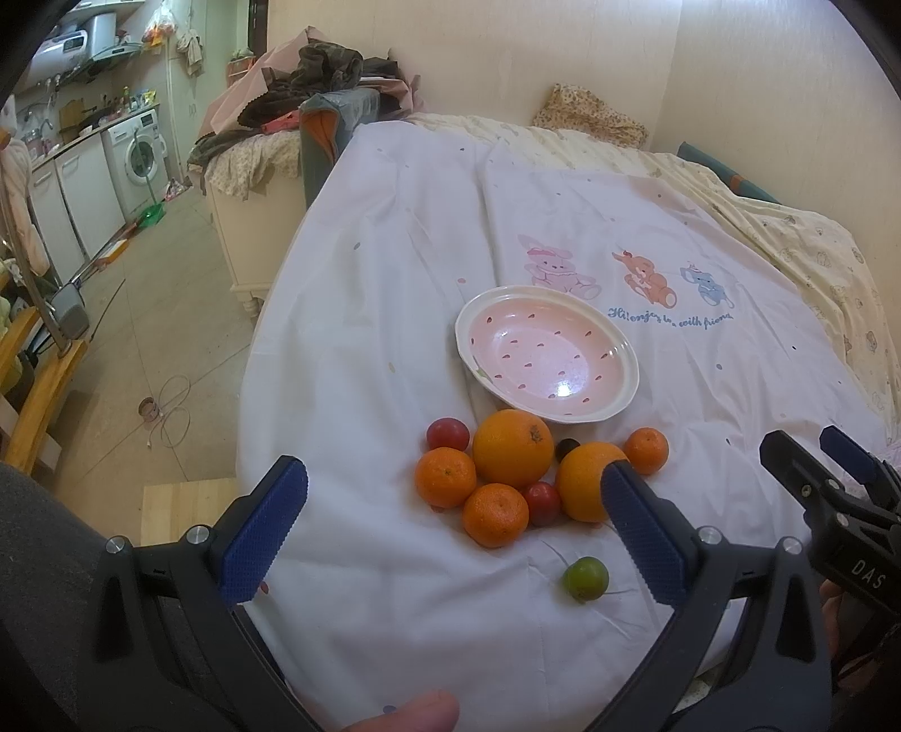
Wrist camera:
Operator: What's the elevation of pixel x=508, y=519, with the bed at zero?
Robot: 0.7 inches
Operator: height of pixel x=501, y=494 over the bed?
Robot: 0.7 inches
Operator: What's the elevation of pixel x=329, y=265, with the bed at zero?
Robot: 0.0 inches
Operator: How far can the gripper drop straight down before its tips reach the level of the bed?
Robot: 4.6 inches
